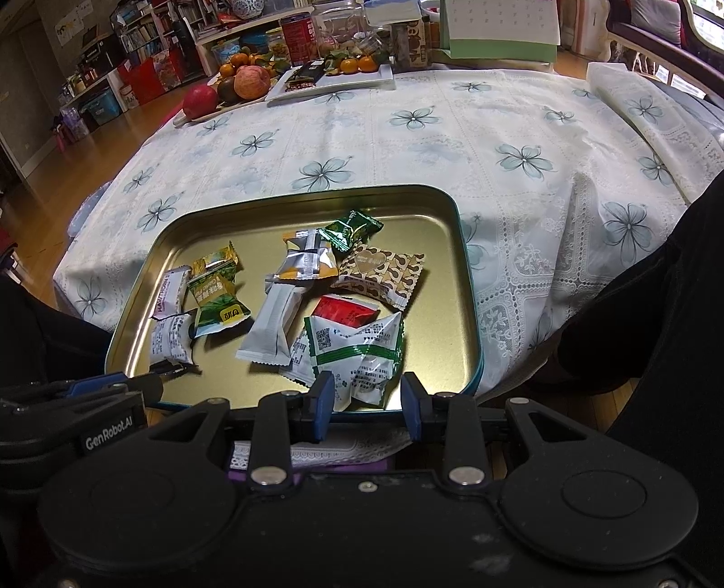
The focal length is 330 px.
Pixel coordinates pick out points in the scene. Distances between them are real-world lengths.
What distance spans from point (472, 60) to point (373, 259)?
59.3 cm

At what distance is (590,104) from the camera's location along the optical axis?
1.512ft

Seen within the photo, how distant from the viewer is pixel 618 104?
16.13 inches

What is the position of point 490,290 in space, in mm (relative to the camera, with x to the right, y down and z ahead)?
(103, -5, 277)

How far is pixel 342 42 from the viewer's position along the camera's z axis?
29.36 inches

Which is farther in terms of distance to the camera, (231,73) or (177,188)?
(231,73)

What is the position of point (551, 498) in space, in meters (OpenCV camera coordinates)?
(0.032, 0.035, 0.045)

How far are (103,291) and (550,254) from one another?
0.570 m

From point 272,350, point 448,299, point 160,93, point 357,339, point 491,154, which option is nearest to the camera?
point 357,339

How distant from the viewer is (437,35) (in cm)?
55.6

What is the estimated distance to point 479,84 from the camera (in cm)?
52.3

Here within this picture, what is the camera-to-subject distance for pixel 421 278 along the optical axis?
0.276 metres

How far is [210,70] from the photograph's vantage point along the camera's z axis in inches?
80.03

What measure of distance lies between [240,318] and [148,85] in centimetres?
321.8

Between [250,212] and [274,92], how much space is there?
420mm

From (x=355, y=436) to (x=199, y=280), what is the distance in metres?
0.197

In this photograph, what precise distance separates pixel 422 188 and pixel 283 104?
0.433m

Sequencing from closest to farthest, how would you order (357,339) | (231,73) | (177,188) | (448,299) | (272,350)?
(357,339) < (272,350) < (448,299) < (177,188) < (231,73)

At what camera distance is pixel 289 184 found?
38.9 centimetres

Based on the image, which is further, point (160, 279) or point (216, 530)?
point (160, 279)

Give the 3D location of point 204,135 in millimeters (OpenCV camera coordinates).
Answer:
(-326, -317, 551)

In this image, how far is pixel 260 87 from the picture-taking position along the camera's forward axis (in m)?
0.583

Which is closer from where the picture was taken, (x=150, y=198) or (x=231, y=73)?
(x=150, y=198)
